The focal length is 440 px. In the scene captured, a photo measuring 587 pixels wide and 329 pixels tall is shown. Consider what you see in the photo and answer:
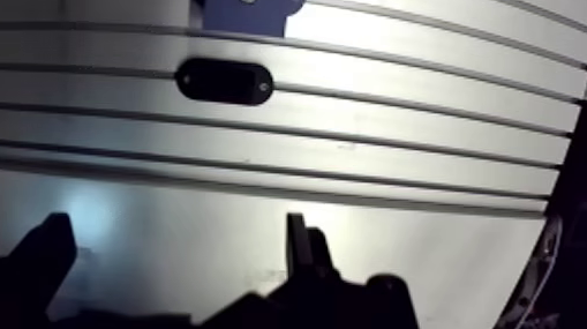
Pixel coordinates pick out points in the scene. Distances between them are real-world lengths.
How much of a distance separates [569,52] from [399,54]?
25.0 centimetres

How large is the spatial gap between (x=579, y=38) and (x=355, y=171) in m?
0.359

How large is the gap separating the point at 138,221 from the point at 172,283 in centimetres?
10.5

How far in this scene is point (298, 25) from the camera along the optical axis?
0.453 meters

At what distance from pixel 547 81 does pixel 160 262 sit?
0.561 meters

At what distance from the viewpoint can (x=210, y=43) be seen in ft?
1.483

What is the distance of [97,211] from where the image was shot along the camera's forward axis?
0.506 meters

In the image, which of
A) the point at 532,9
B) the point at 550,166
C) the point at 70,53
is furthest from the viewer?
the point at 550,166

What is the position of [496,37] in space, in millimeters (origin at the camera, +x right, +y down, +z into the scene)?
(249, -153, 482)

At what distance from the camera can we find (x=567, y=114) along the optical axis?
528 millimetres

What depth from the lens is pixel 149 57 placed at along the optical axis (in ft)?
1.477

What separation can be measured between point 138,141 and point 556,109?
1.776 feet

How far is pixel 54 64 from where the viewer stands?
438 mm

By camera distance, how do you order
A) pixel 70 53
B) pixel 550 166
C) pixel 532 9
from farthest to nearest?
1. pixel 550 166
2. pixel 532 9
3. pixel 70 53

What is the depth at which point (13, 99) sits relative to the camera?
1.469 ft

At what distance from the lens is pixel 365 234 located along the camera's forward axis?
0.560 metres

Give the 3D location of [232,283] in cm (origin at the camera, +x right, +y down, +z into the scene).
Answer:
(-8.0, 15.8, 57.2)

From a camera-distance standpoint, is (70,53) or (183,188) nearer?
(70,53)

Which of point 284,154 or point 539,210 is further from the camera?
point 539,210

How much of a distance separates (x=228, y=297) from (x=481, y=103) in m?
0.417

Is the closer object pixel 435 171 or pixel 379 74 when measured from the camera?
pixel 379 74

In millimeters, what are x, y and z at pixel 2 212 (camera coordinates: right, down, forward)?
(-385, 64, 494)

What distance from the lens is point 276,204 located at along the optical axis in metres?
0.527
